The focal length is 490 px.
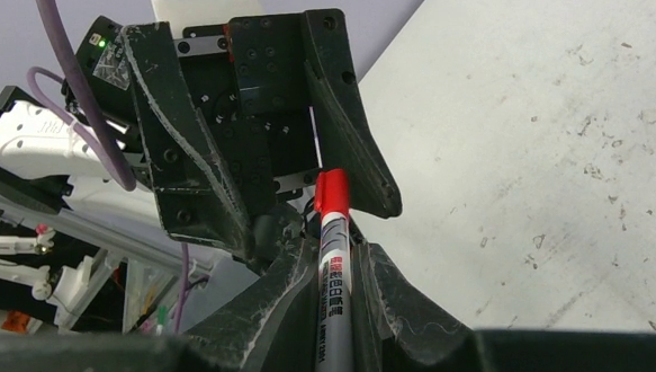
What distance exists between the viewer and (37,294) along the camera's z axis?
4.712 feet

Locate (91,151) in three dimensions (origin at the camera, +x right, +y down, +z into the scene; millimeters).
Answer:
(-204, -30, 428)

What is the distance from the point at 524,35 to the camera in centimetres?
58.3

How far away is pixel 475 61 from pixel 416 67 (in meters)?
0.12

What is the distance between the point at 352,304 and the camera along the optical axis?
11.4 cm

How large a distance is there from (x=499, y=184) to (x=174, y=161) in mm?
376

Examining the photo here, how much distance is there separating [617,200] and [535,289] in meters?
0.10

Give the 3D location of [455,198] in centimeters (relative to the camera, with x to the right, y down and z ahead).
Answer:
(14.4, 1.5, 54.9)

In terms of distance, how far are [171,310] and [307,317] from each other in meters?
0.93

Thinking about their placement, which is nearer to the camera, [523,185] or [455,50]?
[523,185]

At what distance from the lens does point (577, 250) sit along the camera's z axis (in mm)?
413

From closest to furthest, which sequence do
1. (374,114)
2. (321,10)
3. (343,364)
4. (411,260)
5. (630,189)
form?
(343,364) < (321,10) < (630,189) < (411,260) < (374,114)

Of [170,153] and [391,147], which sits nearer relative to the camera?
[170,153]

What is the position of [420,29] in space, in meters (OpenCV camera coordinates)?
(0.146, -0.246, 0.766)

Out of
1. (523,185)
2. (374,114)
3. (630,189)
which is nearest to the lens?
(630,189)

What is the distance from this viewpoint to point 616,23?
489 mm

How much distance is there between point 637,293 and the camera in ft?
1.19

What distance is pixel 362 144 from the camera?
217mm

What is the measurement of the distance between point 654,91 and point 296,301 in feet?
1.51

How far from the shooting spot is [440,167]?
59.2cm

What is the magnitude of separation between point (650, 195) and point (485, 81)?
0.26m

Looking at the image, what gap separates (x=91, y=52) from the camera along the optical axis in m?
0.29

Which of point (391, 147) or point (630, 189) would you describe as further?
point (391, 147)
